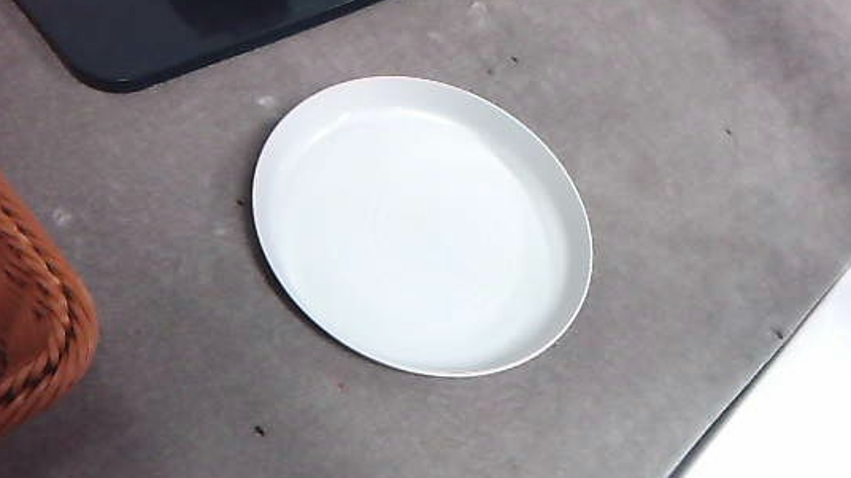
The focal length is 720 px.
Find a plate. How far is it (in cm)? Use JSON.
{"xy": [423, 223], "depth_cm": 40.0}
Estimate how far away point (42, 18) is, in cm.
36.7
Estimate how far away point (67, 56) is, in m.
0.364
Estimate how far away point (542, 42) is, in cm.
50.0
